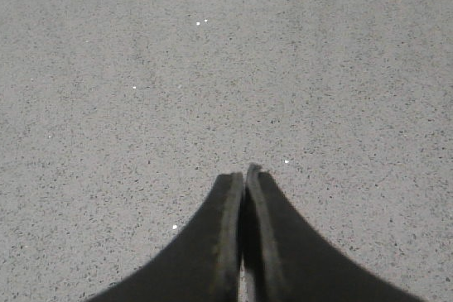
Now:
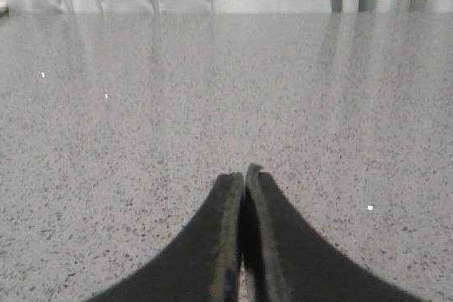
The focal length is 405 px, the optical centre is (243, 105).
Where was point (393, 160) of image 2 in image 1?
[347, 172]
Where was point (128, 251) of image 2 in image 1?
hidden
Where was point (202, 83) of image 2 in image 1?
[189, 89]
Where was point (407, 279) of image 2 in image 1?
hidden
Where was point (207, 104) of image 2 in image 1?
[198, 119]
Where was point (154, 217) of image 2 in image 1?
hidden
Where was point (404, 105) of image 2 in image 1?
[360, 99]
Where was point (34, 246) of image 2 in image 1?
hidden
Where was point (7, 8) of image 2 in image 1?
out of view
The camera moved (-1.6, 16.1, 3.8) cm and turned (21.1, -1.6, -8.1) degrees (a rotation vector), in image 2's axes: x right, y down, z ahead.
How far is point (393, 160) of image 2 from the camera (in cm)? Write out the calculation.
Same point in image 1: (347, 172)
Lens distortion: small
Corrected for the turn = (347, 172) rotated by (-21.1, 1.6, 8.1) degrees = (352, 363)
Disparity in y = 363 − 160 = 203 px
Pixels from centre = 363 − 105 = 258 px
Depth = (focal length × move down − pixels from centre × move ahead) / disparity = (405 × 16.1 − 258 × 3.8) / 203 = (6520.5 − 980.4) / 203 = 5540.1 / 203 = 27.3 cm
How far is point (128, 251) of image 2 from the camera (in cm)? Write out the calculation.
Same point in image 1: hidden, so can't triangulate
Estimated depth ≈ 20.1 cm
